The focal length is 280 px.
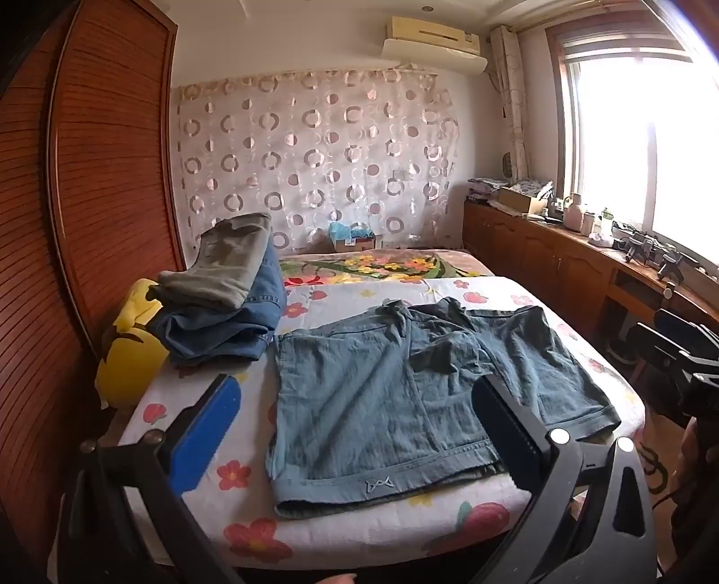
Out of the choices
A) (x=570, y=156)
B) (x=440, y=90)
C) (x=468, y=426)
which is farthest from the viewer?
(x=440, y=90)

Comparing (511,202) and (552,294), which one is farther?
(511,202)

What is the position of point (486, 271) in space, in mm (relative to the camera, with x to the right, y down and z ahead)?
(707, -146, 1378)

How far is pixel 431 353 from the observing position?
33.8 centimetres

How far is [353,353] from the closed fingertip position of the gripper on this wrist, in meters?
0.235

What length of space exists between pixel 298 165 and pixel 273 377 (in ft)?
6.402

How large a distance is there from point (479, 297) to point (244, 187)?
6.459 feet

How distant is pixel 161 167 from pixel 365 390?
1273 mm

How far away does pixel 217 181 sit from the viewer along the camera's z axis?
71.61 inches

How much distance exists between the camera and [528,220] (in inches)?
59.12

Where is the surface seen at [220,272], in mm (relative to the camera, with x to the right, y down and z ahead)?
(-179, -35, 333)

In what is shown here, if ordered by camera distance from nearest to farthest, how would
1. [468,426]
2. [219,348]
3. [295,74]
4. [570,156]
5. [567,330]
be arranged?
[468,426] → [219,348] → [567,330] → [570,156] → [295,74]

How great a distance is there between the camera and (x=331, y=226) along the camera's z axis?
2.147 metres

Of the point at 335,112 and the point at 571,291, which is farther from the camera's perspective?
the point at 335,112

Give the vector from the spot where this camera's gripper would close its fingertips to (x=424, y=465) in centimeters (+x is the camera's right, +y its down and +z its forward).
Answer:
(6.1, 11.4, 7.8)

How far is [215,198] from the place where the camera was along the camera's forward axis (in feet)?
6.168

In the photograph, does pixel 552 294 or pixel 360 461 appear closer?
pixel 360 461

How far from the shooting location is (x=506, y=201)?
173.1 centimetres

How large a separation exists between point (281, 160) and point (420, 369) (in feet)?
6.583

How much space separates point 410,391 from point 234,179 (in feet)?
6.920

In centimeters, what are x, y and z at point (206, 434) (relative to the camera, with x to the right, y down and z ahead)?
(-4.9, 4.5, 7.3)

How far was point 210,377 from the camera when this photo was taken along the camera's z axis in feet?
1.039

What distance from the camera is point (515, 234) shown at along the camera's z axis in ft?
5.389

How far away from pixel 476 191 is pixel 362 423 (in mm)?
2343

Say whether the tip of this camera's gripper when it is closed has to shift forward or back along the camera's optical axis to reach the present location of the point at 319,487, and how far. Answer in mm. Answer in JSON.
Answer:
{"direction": "forward", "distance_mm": 57}

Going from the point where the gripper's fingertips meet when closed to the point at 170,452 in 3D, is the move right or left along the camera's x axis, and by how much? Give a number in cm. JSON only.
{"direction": "left", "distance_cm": 5.0}

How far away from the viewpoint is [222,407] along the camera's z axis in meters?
0.088
